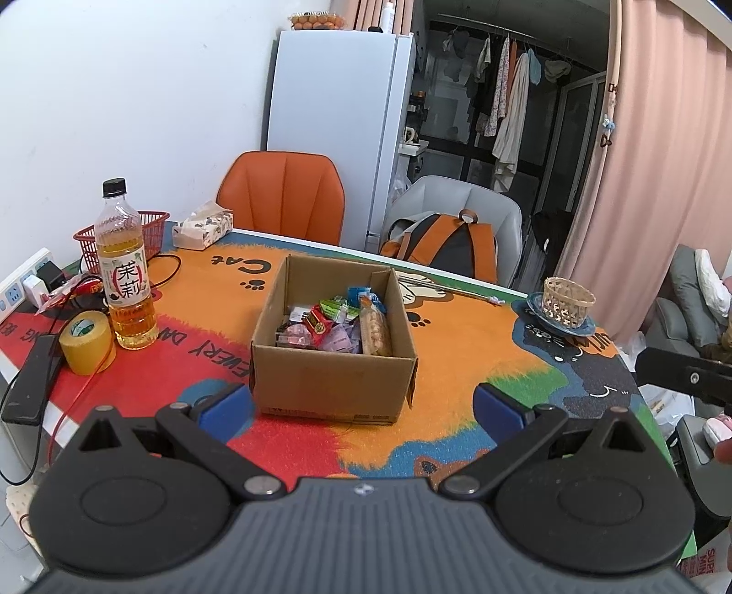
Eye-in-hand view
(1) Find the distance between the tea bottle and the camera.
Solution: 33.4 centimeters
(2) I want the depth gap: how far behind the spot at pixel column 96, row 317 is the spot at pixel column 287, row 49?
Solution: 69.0 centimeters
(3) Between the long biscuit pack at pixel column 373, row 331 and the spot at pixel column 154, row 189, how far is it?
Solution: 79.6 centimeters
(4) Please compute the straight-line distance between the spot at pixel column 573, row 70 and the spot at pixel column 641, row 322.
Solution: 226.5 centimeters
(5) Point to an open cardboard box, then give the depth in centimetres.
Solution: column 333, row 379, 31.5 centimeters
